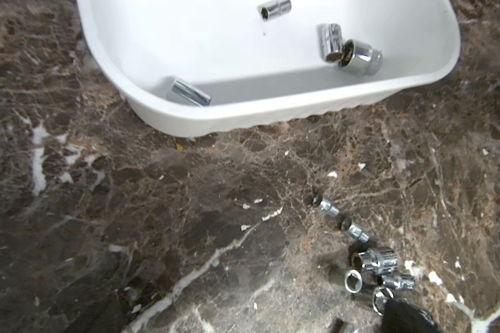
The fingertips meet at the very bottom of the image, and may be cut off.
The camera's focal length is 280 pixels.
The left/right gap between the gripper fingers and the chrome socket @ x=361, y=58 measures three inches to the right.
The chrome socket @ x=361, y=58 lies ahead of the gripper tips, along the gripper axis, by seven inches.
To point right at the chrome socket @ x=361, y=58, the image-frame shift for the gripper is up.
